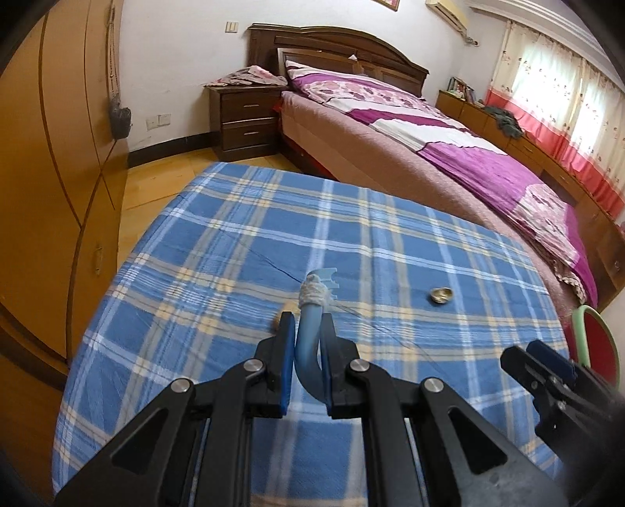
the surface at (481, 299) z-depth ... 216 mm.
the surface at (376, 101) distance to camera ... 1356 mm.
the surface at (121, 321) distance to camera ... 139 mm.
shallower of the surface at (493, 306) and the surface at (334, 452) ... The surface at (334, 452).
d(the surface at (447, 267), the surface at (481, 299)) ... 57 mm.
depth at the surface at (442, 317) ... 193 mm.
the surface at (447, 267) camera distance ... 241 mm.
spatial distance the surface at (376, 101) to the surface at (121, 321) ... 1768 mm.
